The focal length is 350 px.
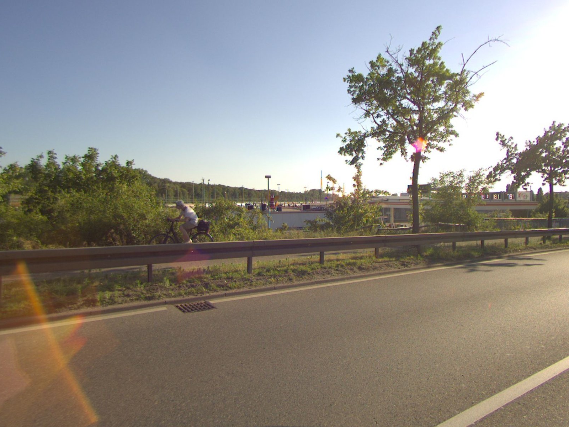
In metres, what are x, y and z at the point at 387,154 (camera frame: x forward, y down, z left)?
(12.04, -1.95, -3.54)

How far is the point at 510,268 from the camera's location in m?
9.39

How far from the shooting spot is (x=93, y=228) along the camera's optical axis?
9.19 m

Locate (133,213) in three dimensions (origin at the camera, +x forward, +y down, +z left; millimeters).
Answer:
(9728, -7, 4187)

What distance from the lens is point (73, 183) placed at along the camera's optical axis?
1196 cm

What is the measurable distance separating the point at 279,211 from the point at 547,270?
3144cm

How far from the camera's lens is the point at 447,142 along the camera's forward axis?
1285 centimetres

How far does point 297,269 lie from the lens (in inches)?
287

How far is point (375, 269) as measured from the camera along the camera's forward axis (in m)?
8.23

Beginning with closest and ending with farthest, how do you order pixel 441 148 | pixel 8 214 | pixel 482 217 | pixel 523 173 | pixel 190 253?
pixel 190 253
pixel 8 214
pixel 441 148
pixel 523 173
pixel 482 217

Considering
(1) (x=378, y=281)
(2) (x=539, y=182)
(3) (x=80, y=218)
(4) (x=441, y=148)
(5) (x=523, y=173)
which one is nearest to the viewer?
(1) (x=378, y=281)

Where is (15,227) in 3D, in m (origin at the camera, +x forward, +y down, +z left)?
(8.95, 0.33, 6.85)

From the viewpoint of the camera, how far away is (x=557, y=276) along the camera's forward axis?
8.38 meters

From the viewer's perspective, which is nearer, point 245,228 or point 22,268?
point 22,268

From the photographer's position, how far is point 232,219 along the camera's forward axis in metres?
12.2

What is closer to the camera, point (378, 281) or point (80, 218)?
point (378, 281)

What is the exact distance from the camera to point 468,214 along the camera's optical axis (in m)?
20.2

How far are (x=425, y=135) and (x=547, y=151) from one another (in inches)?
462

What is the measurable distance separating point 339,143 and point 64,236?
28.6 feet

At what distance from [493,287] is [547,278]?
2.16 meters

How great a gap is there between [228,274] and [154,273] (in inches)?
55.5

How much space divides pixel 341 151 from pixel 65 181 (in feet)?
30.4

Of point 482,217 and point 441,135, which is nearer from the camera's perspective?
point 441,135
